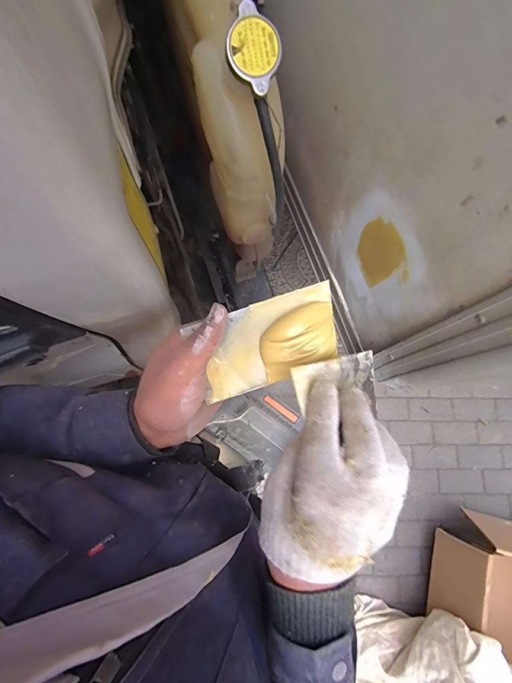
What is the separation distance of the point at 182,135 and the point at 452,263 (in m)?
0.81

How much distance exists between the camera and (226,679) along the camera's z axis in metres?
0.20

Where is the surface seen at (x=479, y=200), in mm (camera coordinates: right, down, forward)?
(176, -111, 267)

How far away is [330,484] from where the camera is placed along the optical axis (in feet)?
0.77

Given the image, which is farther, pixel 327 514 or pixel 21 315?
pixel 21 315

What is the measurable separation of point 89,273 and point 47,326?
0.11 metres

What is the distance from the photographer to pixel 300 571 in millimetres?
250

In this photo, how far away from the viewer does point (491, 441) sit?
146.9cm

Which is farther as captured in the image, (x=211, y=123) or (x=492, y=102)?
(x=211, y=123)

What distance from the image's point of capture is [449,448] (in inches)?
57.28

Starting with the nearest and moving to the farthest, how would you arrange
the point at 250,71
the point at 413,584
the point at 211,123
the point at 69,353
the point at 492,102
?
the point at 492,102 → the point at 250,71 → the point at 211,123 → the point at 69,353 → the point at 413,584

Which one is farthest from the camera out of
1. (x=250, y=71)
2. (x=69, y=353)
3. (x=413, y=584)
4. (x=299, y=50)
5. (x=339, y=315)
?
(x=413, y=584)

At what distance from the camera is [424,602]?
4.016ft

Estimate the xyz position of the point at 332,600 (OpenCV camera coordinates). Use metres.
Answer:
(0.061, 0.206, 0.269)

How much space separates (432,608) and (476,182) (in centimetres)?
144.6

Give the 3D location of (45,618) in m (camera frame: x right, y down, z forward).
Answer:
(-0.109, 0.143, 0.176)

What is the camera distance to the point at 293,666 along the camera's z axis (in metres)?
0.27

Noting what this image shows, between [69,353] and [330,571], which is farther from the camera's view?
[69,353]

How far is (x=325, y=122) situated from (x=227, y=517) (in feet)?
1.64

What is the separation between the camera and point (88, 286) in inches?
9.99

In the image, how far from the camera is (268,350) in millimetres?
297

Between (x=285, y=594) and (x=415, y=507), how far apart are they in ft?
4.36

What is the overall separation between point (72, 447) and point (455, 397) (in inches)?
64.08
